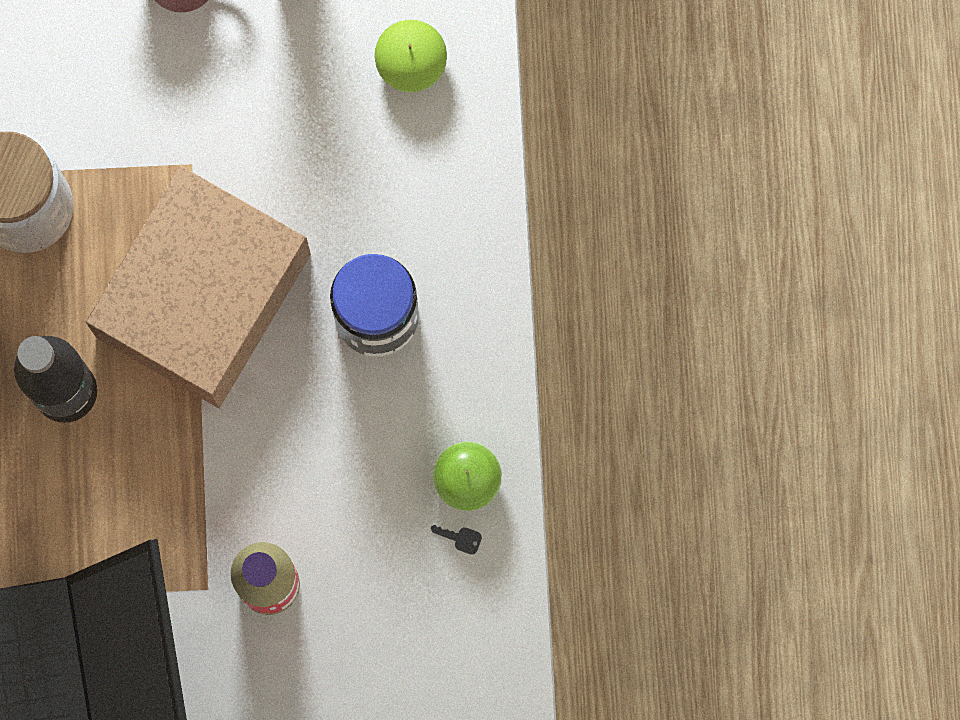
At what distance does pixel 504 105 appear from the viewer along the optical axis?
3392 millimetres

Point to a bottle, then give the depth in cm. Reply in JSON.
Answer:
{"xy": [55, 378], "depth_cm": 317.9}

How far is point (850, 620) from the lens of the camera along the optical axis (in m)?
4.233

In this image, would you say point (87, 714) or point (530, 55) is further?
point (530, 55)

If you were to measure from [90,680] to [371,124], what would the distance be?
0.584m

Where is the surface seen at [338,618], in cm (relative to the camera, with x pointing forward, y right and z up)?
(332.0, -13.1, -23.9)

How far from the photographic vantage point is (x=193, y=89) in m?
3.395

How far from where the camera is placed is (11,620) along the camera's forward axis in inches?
130.20

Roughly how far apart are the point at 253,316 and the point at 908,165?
4.215 ft

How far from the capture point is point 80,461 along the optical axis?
334.1cm

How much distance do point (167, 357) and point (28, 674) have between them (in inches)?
12.63

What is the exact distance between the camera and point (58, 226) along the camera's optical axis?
131.10 inches

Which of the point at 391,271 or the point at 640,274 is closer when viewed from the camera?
the point at 391,271

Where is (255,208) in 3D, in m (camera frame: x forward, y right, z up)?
(3.285, -0.205, 0.138)

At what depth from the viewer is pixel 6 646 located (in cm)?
330.2

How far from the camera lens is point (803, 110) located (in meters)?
4.325

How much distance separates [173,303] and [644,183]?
1.156 metres
